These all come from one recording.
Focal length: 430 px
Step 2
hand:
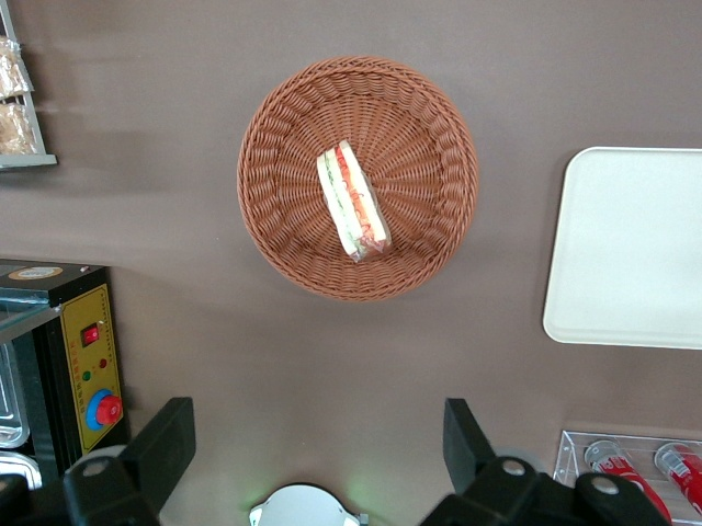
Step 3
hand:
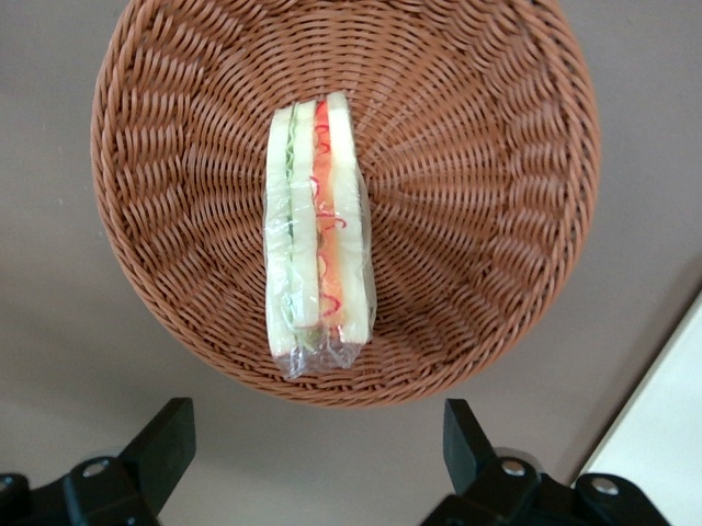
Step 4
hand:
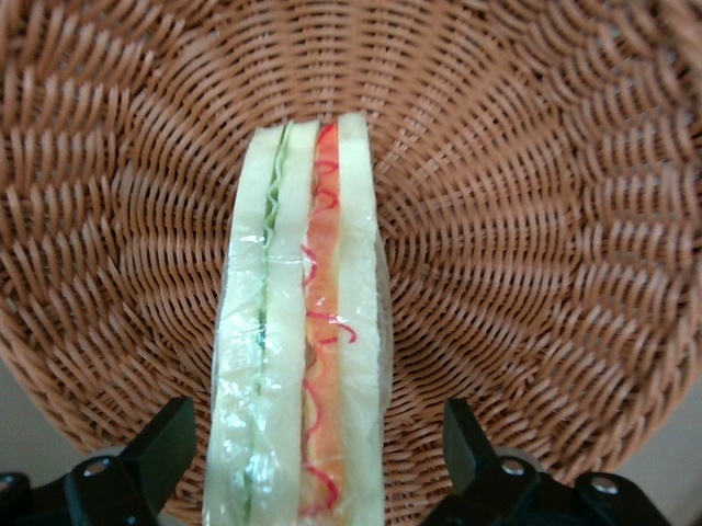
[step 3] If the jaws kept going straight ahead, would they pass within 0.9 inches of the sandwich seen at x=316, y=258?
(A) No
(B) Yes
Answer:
(A) No
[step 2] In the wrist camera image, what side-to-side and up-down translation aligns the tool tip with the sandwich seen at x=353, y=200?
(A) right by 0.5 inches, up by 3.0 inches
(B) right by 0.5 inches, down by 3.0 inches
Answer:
(A) right by 0.5 inches, up by 3.0 inches
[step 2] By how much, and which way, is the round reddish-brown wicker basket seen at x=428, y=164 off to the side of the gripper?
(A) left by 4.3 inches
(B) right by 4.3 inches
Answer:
(B) right by 4.3 inches
